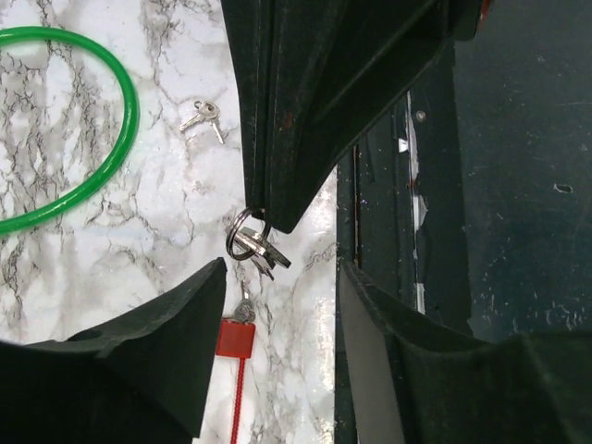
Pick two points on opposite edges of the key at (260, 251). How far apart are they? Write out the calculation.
Real span ~ 1.7 cm
Endpoints: (239, 230), (274, 265)
Span in the image = sqrt((274 - 239)**2 + (265 - 230)**2) = 49 px
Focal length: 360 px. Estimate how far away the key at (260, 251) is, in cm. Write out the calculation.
Depth = focal length * real span / span in the image = 360 * 1.7 / 49 = 12.5 cm
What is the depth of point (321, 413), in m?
0.352
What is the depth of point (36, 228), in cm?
33.9
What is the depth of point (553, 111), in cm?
45.4
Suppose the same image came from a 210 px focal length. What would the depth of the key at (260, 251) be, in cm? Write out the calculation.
Depth = focal length * real span / span in the image = 210 * 1.7 / 49 = 7.3 cm
